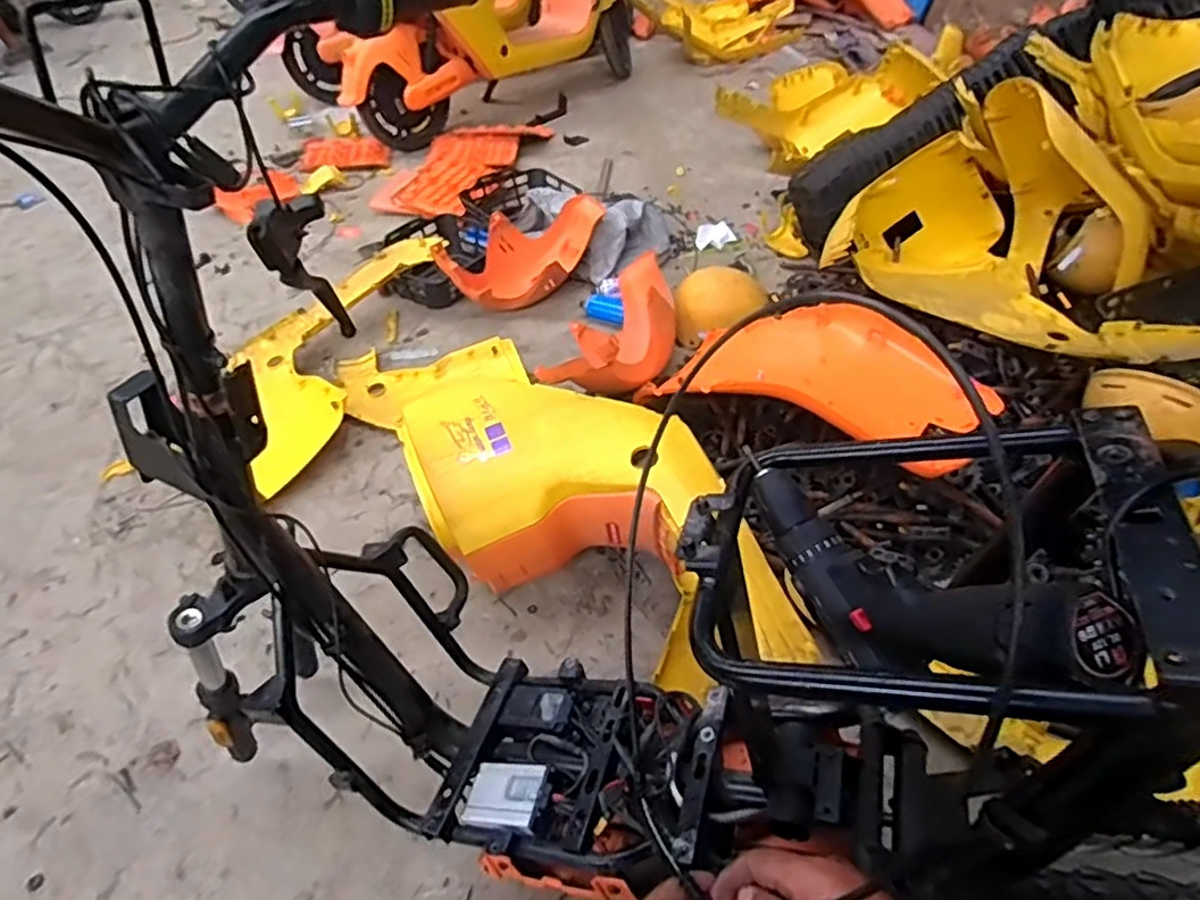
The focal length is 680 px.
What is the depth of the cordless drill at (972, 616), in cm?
42.6
